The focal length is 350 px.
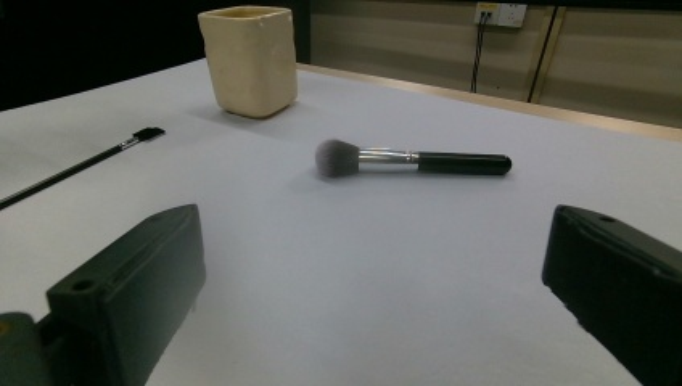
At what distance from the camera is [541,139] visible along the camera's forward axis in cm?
35.0

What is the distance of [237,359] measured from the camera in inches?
6.62

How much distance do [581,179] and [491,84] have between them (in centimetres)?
127.9

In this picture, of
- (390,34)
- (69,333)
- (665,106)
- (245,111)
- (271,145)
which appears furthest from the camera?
(390,34)

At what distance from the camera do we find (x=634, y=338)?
0.065m

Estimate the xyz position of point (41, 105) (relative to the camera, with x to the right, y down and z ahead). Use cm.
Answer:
(-39.9, -11.6, 46.3)

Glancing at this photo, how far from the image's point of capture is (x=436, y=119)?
15.59 inches

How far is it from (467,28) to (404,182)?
1315 mm

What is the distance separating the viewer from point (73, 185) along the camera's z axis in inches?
11.72

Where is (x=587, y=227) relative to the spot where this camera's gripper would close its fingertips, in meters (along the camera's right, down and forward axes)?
(0.044, 0.001, -0.038)

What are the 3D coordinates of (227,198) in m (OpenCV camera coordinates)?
(-0.089, 0.005, 0.277)

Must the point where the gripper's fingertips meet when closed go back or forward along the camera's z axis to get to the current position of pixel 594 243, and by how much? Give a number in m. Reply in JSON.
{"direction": "back", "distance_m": 0.041}

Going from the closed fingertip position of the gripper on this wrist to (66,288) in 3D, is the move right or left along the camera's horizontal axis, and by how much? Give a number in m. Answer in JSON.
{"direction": "left", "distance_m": 0.053}

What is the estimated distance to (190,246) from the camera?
0.272ft

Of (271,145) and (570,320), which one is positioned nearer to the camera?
(570,320)

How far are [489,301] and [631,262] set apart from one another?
0.140 metres

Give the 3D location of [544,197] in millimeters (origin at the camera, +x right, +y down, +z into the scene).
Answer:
(159, 4, 270)

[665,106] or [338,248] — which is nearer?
[338,248]

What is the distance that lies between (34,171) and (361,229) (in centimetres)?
30.9

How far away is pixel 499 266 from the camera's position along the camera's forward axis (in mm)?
213

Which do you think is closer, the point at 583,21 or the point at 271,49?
the point at 271,49

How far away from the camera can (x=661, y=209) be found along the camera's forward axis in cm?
25.3

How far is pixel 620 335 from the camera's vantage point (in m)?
0.068

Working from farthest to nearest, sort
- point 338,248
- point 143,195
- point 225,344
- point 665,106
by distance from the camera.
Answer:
point 665,106, point 143,195, point 338,248, point 225,344

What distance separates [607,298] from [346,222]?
187 mm

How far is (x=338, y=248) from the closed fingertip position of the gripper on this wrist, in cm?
12.1

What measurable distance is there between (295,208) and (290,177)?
44 millimetres
